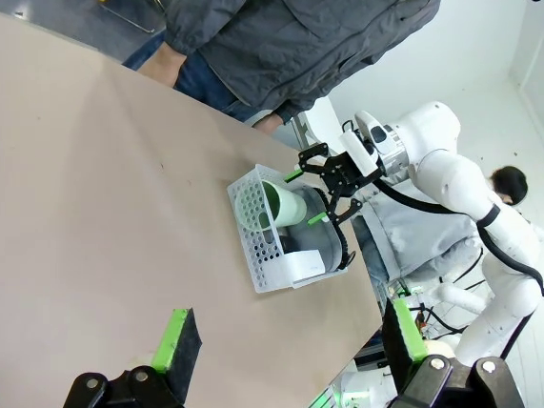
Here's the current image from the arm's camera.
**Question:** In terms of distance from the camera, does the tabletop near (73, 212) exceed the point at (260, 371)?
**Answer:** no

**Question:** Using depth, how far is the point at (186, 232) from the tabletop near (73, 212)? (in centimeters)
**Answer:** approx. 17.5 centimeters

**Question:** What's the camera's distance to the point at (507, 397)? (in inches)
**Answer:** approx. 2.9 inches

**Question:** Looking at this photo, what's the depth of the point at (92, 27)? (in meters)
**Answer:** approx. 1.699 meters

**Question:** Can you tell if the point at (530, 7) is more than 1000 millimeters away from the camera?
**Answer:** yes

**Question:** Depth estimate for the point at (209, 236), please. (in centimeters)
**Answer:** approx. 51.2 centimeters

